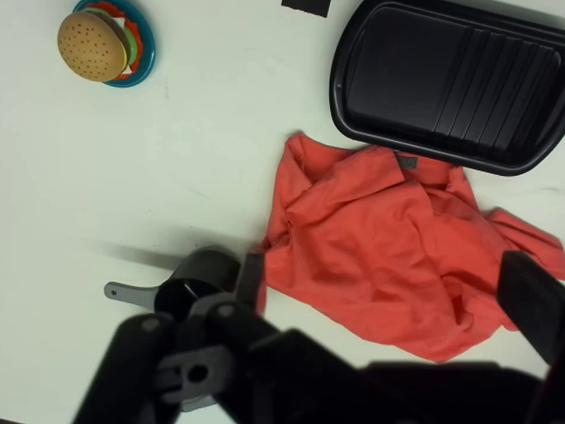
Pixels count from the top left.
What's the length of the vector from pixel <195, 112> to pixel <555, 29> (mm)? Roughly 391mm
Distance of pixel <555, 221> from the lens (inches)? Roughly 20.8in
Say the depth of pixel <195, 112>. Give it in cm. Roughly 52.3cm
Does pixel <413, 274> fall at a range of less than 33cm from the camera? No
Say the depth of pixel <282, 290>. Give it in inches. Roughly 21.9in
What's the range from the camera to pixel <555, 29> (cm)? Roughly 41.6cm
